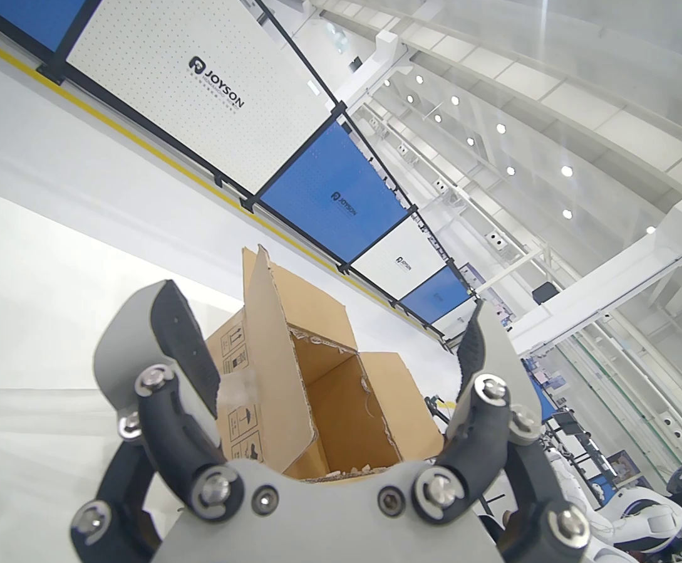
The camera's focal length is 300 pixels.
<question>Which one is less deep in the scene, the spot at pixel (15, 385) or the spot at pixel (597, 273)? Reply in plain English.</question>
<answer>In this photo, of the spot at pixel (15, 385) and the spot at pixel (597, 273), the one closer to the camera is the spot at pixel (15, 385).</answer>
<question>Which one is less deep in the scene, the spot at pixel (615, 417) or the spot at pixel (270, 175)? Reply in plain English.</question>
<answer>In this photo, of the spot at pixel (615, 417) and the spot at pixel (270, 175), the one closer to the camera is the spot at pixel (270, 175).</answer>
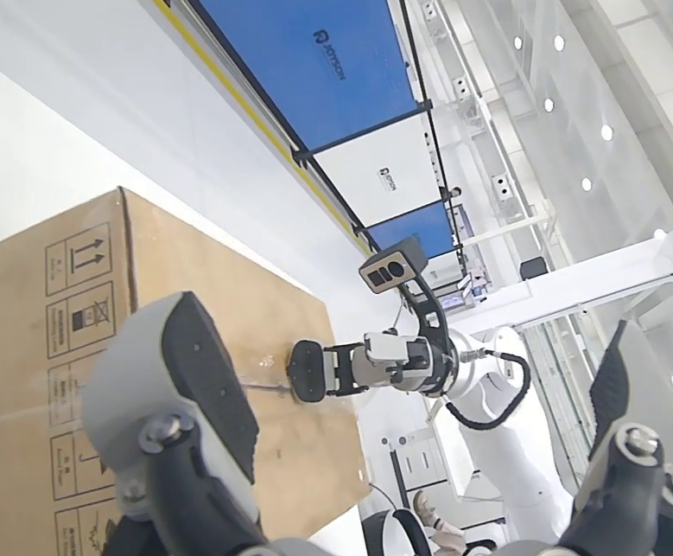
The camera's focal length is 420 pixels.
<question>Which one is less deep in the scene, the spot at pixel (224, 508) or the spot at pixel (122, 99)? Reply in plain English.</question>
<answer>In this photo, of the spot at pixel (224, 508) and the spot at pixel (122, 99), the one closer to the camera is the spot at pixel (224, 508).</answer>
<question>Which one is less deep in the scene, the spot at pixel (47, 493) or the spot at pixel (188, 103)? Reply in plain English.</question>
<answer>In this photo, of the spot at pixel (47, 493) and the spot at pixel (188, 103), the one closer to the camera is the spot at pixel (47, 493).</answer>
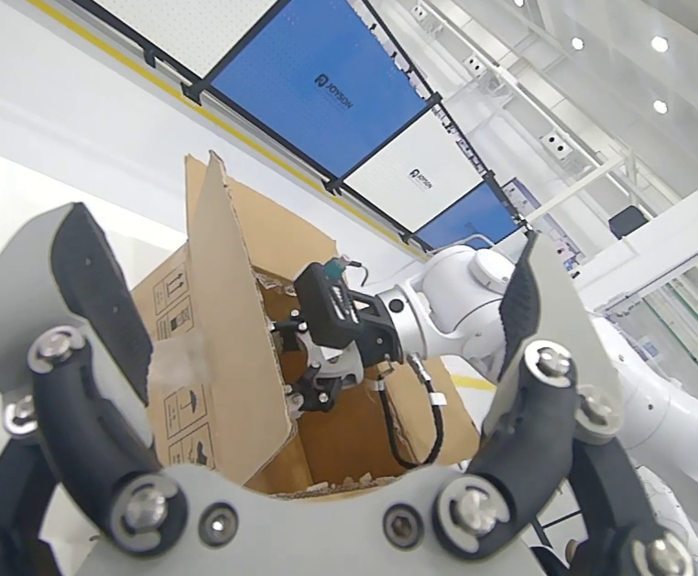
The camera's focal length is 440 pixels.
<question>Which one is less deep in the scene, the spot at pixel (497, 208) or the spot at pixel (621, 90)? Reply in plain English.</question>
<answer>In this photo, of the spot at pixel (497, 208) and the spot at pixel (621, 90), the one closer to the camera is the spot at pixel (497, 208).</answer>
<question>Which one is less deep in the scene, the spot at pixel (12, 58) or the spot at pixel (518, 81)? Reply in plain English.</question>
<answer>In this photo, of the spot at pixel (12, 58) and the spot at pixel (518, 81), the one closer to the camera is the spot at pixel (12, 58).</answer>
